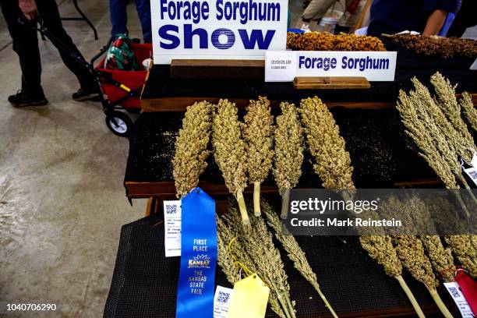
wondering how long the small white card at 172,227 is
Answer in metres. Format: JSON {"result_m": 0.15}
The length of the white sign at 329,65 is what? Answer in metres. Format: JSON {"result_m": 0.45}
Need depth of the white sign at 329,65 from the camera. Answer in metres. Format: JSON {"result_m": 1.74}
